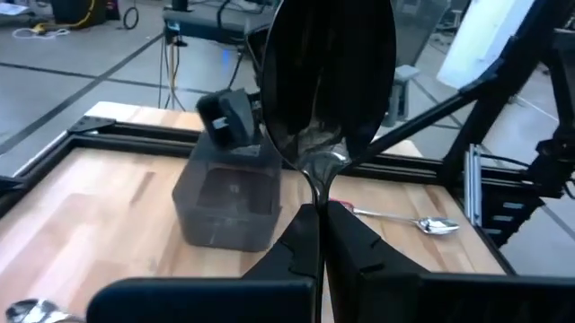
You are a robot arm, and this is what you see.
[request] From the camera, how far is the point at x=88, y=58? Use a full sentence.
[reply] From the lens, the point at x=88, y=58 is about 302.6 centimeters away.
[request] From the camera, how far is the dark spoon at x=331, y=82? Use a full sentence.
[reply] From the lens, the dark spoon at x=331, y=82 is about 9.6 centimeters away.
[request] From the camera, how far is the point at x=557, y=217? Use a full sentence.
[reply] From the lens, the point at x=557, y=217 is about 207.4 centimeters away.
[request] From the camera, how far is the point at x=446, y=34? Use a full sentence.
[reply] From the lens, the point at x=446, y=34 is about 487.7 centimeters away.
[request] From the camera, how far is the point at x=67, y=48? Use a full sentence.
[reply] From the lens, the point at x=67, y=48 is about 315.6 centimeters away.
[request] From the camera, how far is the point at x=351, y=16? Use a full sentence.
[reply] From the lens, the point at x=351, y=16 is about 9.1 centimeters away.
